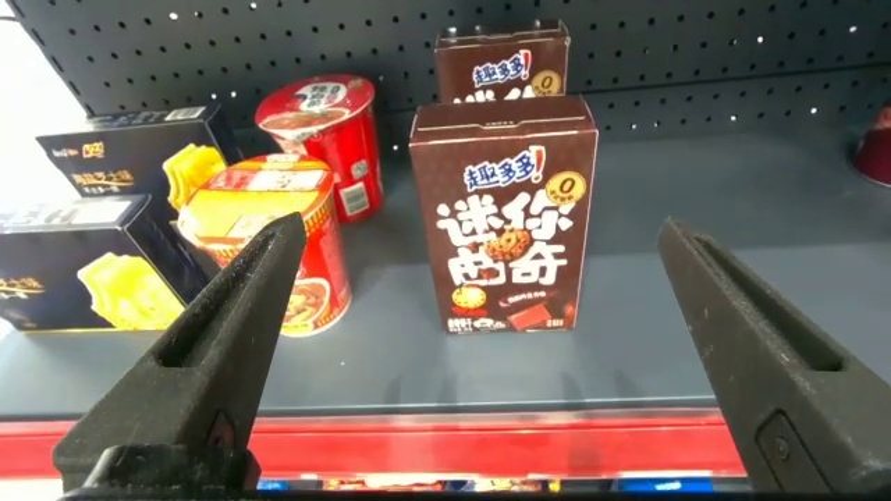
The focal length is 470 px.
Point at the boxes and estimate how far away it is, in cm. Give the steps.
Location: (504, 216)
Edges: (424, 218), (589, 211)
Apparent size = √((589 − 424)² + (218 − 211)²) = 165 px
Actual size ≈ 8.8 cm
Distance = focal length × actual size / apparent size = 470 × 8.8 / 165 = 25.1 cm
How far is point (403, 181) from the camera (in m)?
0.464
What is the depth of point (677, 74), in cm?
42.9
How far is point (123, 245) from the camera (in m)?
0.293
